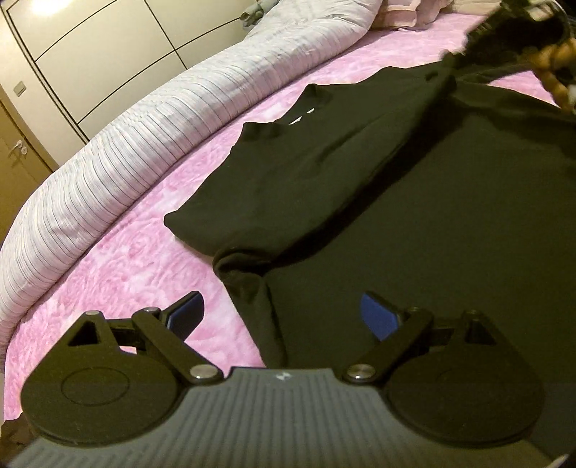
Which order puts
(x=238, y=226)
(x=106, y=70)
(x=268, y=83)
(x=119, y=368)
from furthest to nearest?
(x=106, y=70)
(x=268, y=83)
(x=238, y=226)
(x=119, y=368)

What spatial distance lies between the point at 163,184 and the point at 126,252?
0.496 feet

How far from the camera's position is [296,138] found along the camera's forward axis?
36.5cm

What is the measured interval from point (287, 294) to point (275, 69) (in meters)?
0.52

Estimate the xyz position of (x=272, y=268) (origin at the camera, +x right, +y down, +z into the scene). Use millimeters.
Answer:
(-10, 31, 227)

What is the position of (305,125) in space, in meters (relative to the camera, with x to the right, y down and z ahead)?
(0.032, -0.156, 0.381)

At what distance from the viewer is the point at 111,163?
439 millimetres

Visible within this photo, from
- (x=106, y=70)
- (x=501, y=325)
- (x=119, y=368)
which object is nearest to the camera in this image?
(x=119, y=368)

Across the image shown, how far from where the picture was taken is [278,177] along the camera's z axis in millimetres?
315

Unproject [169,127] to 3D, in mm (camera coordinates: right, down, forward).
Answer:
(-222, -201, 465)

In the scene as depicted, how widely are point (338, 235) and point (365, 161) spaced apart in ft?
0.26

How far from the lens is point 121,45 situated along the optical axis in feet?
3.98

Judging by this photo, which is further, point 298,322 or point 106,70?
point 106,70

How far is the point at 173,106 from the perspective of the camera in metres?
0.47

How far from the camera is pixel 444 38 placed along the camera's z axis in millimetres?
517

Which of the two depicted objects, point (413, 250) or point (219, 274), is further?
point (219, 274)

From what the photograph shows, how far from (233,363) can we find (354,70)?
0.58m

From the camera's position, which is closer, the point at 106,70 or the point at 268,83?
the point at 268,83

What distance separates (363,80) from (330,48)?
0.780 feet

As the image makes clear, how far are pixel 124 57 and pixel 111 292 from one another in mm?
1748

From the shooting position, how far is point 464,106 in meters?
0.27

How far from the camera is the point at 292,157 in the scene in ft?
1.10

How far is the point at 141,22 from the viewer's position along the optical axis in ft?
3.95
